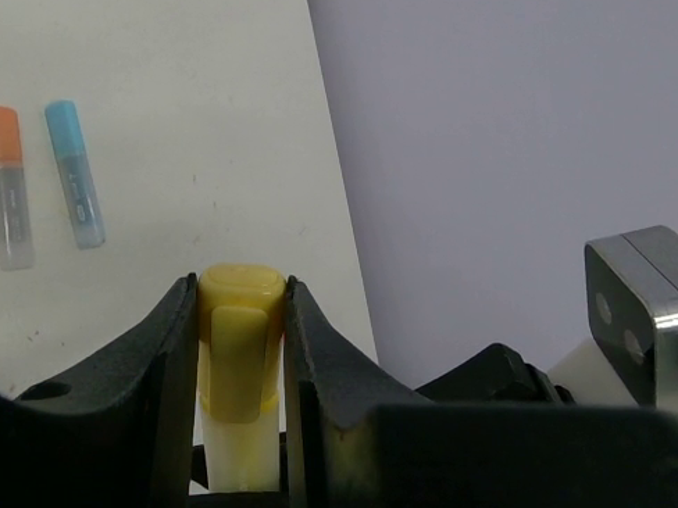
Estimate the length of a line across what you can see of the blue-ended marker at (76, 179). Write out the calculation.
Real size: about 11.8 cm
Edges: (58, 102), (93, 246)
Size in the image = sqrt((93 - 58)^2 + (246 - 102)^2) = 148 px
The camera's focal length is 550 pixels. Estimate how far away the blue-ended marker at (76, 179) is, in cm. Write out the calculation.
Distance from the camera = focal length * real size / size in the image = 550 * 11.8 / 148 = 43.9 cm
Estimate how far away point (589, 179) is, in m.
0.622
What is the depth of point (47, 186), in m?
0.428
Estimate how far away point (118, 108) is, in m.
0.495
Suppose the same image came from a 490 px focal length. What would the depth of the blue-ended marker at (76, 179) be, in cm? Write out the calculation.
Distance from the camera = focal length * real size / size in the image = 490 * 11.8 / 148 = 39.1 cm
